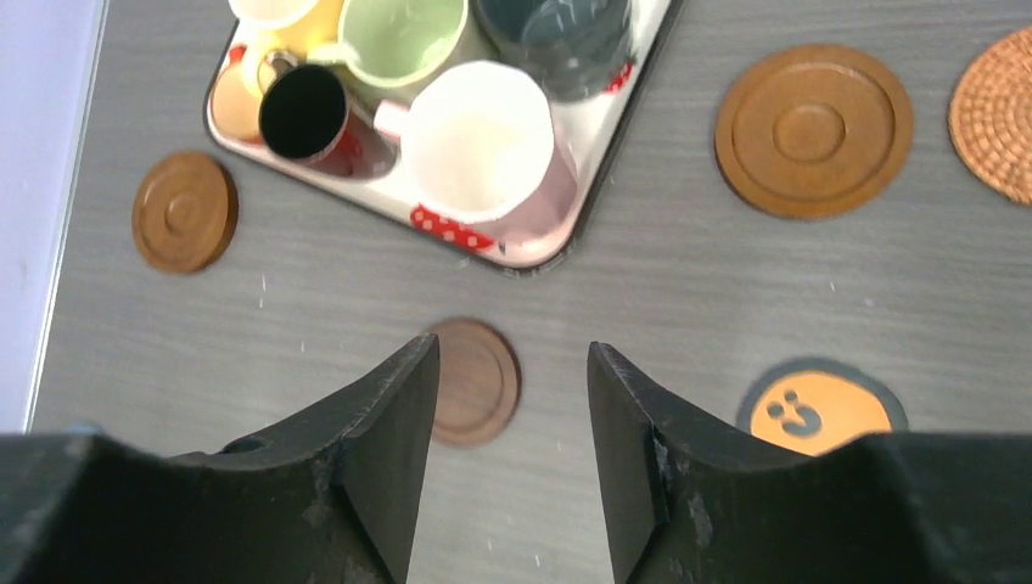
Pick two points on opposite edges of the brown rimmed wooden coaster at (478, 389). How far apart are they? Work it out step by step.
Real size ≈ 8.7 cm
Edge pixels: (472, 319), (478, 443)
Size in pixels = √((478 − 472)² + (443 − 319)²) = 124 px
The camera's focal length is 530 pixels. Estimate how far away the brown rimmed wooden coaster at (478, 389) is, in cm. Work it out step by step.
Distance = focal length × real size ÷ size in pixels = 530 × 8.7 ÷ 124 = 37.2 cm
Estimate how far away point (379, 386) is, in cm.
10.6
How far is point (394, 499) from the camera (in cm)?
10.1
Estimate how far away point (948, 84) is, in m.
0.312
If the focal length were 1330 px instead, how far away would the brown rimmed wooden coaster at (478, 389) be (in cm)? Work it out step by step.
Distance = focal length × real size ÷ size in pixels = 1330 × 8.7 ÷ 124 = 93.3 cm
